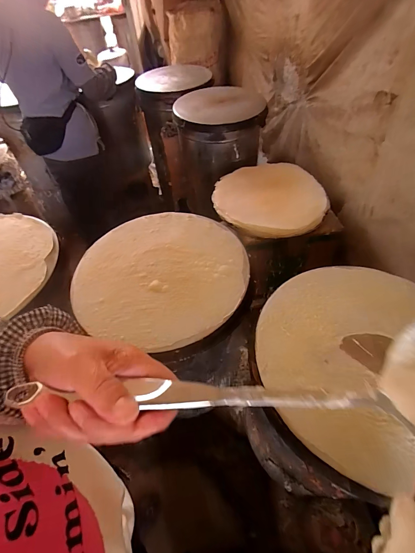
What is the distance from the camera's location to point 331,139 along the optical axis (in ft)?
3.54

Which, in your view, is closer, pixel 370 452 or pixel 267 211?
pixel 370 452

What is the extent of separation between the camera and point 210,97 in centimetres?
128.7

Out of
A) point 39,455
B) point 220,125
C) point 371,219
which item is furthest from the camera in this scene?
point 220,125

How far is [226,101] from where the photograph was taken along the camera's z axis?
1263mm

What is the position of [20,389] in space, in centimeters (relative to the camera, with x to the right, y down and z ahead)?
(-13.5, 8.1, 20.6)

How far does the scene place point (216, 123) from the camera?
1154 mm

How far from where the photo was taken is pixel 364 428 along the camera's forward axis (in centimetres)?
41.0

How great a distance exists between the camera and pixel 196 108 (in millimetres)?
1153

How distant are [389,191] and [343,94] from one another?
1.348ft

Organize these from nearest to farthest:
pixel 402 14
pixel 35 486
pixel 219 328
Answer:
pixel 35 486 < pixel 219 328 < pixel 402 14

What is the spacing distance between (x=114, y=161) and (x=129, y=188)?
22.5 cm

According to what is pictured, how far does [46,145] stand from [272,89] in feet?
3.64

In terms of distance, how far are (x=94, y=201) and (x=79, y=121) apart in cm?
71.6

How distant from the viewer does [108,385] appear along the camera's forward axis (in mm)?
174

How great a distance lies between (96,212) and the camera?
2085mm

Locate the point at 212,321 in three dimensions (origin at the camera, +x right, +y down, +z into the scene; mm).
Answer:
(10, 86, 548)

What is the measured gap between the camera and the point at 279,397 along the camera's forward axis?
0.645 feet

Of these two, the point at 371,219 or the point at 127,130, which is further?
the point at 127,130

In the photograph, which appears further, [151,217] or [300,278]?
[151,217]

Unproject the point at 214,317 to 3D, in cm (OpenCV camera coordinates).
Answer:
(1.4, 7.9, 55.0)

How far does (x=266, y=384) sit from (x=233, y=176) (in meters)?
0.87

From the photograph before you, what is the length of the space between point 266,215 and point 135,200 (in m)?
1.39
